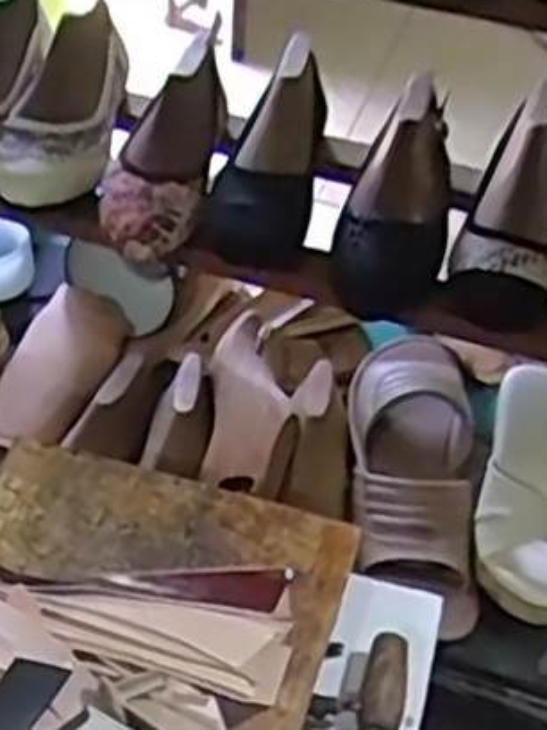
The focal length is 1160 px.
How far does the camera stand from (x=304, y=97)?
0.938m

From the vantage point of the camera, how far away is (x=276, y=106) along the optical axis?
0.897 m

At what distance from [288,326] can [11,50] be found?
1.140 feet

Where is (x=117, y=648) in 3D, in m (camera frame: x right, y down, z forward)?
(-0.095, 0.171, 0.685)

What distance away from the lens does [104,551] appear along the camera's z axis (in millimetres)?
772

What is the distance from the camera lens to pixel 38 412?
3.513 feet

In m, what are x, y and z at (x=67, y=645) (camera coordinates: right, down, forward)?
(-0.124, 0.168, 0.677)

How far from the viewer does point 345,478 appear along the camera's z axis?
3.313 ft

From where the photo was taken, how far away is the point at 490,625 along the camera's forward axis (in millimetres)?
944

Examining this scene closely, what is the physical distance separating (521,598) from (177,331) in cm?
43.9

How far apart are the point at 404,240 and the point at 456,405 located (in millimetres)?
241

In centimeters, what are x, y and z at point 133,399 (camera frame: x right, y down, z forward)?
(-12.8, 3.3, 105.1)

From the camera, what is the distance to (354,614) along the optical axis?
2.687ft

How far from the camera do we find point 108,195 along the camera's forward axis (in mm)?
886

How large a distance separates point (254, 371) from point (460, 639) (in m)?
0.296

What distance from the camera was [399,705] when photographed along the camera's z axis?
0.721 metres

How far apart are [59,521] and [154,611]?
0.378ft
